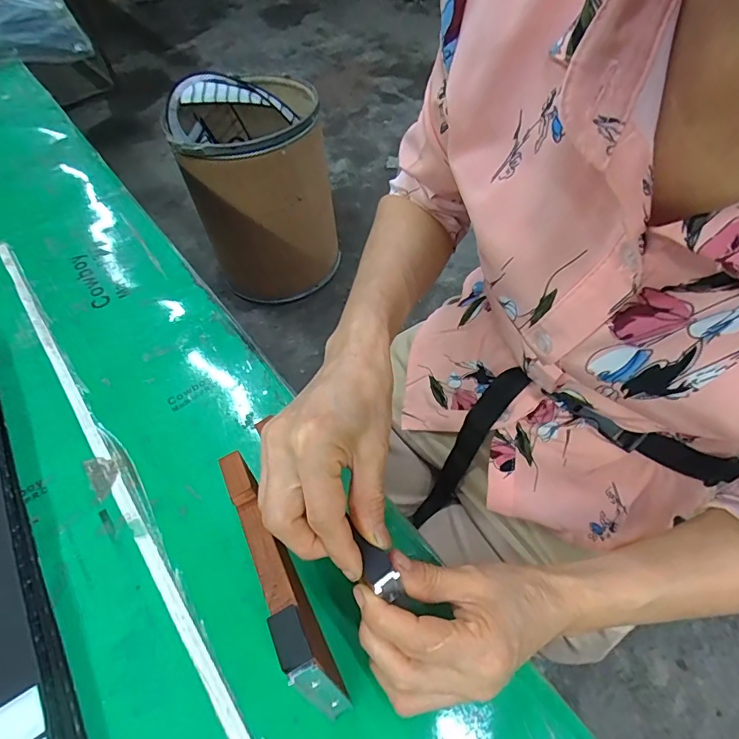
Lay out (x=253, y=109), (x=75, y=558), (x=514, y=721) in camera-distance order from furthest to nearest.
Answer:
1. (x=253, y=109)
2. (x=75, y=558)
3. (x=514, y=721)

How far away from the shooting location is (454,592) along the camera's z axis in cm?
25.2

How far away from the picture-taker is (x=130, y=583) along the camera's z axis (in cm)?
32.0

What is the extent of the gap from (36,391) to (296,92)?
113.2cm

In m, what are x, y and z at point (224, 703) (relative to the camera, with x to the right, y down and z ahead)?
(-0.086, 0.199, 0.277)

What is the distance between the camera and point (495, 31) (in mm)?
202

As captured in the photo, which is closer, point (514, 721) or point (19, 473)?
point (514, 721)

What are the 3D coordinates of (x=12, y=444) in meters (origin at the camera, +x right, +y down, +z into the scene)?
(-0.302, 0.063, 0.394)

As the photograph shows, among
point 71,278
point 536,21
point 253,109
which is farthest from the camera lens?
point 253,109

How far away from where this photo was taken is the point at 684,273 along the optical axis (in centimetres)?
19.4

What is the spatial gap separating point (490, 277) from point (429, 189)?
0.118 meters

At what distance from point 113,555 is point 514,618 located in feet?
0.890

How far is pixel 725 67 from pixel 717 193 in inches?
1.62

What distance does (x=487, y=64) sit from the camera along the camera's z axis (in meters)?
0.209

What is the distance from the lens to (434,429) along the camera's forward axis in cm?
47.1

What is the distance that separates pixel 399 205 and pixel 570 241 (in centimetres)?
16.9

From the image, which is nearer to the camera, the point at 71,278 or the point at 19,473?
the point at 19,473

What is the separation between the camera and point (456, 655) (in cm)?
22.4

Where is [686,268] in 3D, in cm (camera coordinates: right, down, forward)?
(13.1, -4.2, 19.2)

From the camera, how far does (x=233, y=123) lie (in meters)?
1.281

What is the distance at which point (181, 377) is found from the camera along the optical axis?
423 mm

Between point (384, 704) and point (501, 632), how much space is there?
0.097 metres
